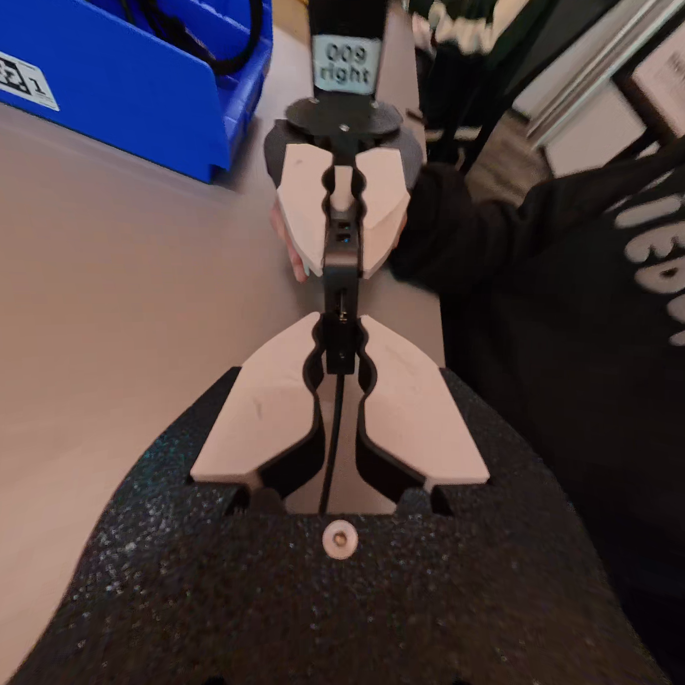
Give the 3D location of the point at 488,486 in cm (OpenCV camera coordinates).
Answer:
(3.1, 3.1, 6.1)

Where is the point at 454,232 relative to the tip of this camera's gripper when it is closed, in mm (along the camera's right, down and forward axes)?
(115, -102, 151)

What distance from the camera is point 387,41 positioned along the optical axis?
2.036 feet

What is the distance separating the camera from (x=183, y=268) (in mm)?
239

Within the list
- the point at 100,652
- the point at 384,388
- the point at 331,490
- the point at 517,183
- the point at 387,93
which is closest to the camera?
the point at 100,652

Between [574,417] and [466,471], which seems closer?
[466,471]

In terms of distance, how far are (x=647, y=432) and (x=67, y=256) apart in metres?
0.45

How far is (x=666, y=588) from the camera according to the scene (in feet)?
0.67

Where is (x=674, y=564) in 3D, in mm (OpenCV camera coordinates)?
(229, 153, 198)

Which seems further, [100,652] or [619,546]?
[619,546]

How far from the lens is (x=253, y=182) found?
1.010 ft

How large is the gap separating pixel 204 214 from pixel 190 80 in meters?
0.10

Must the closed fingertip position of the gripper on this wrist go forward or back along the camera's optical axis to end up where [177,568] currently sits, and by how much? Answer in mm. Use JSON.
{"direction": "back", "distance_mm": 97}

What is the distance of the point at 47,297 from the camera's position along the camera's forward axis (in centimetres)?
19.2

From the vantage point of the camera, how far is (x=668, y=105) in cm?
44.6

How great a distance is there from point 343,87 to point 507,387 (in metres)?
0.30

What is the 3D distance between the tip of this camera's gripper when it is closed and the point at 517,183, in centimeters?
322.6

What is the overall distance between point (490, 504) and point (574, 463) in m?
0.26

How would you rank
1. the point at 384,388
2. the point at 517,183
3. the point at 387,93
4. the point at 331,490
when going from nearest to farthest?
the point at 384,388, the point at 331,490, the point at 387,93, the point at 517,183

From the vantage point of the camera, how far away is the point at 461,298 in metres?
0.38

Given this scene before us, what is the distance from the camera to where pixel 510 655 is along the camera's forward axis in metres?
0.04

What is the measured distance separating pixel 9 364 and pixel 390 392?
0.754 ft

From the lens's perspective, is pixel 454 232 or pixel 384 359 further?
pixel 454 232

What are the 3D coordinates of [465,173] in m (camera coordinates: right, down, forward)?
(0.484, -0.665, 1.128)

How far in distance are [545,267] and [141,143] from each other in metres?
0.41

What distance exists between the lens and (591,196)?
0.30 m

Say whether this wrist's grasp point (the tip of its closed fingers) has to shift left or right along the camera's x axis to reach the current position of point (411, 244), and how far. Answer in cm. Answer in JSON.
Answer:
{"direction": "right", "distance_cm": 7.3}
